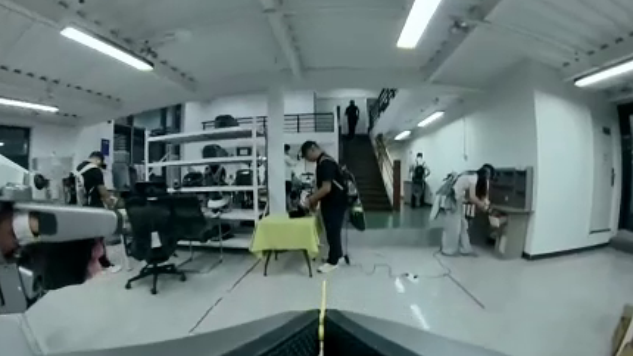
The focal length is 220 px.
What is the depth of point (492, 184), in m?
3.302
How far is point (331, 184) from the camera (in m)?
2.552
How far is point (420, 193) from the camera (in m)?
5.567
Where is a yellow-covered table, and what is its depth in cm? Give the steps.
Location: (284, 234)
Opposite edges: (250, 243), (318, 245)
Size in pixels = √((318 - 250)² + (245 - 243)²) = 68 px
True size ≈ 77.0 cm
Distance from the camera = focal length · true size / size in pixels = 220 · 77.0 / 68 = 249.1 cm
